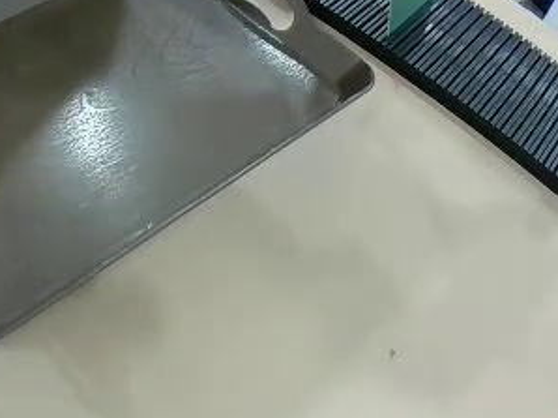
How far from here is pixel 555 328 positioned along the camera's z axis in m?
0.654

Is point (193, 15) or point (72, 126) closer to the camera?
point (72, 126)

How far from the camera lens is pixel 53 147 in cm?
51.2

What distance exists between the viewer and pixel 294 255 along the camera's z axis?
64.1 cm

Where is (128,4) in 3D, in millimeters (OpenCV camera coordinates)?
(-142, -200, 626)

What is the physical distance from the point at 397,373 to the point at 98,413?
26.9 cm

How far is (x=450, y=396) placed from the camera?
1.961ft

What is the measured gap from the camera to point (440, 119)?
0.765 meters

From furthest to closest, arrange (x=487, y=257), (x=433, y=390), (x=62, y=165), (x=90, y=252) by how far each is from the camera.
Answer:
(x=487, y=257) → (x=433, y=390) → (x=62, y=165) → (x=90, y=252)

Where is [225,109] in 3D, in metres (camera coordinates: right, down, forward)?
(-0.044, -0.084, 0.568)

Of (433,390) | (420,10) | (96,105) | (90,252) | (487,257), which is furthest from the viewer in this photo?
(420,10)

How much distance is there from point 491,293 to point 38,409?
1.464 feet

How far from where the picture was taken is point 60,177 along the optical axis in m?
0.498

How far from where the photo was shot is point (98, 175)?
19.90 inches

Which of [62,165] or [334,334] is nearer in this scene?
[62,165]

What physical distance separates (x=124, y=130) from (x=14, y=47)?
0.469ft

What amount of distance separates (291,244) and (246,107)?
14.5cm

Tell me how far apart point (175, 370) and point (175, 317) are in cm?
4.8

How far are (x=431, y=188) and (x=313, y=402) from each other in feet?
0.883

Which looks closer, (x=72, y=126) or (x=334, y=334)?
(x=72, y=126)

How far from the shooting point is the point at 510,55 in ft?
2.703

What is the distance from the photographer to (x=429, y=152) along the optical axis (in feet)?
2.414

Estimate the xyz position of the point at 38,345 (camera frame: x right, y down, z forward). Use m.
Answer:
(-0.206, 0.117, 0.548)
